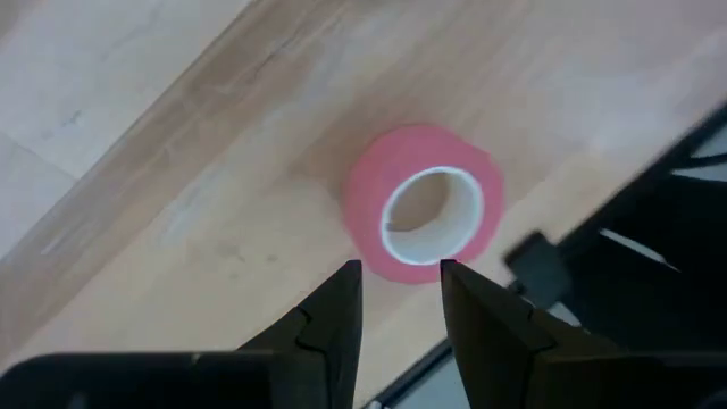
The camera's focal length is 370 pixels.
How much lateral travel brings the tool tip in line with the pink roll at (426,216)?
right by 1.6 cm

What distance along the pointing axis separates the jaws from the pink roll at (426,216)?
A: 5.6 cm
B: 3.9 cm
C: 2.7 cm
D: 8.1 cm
A

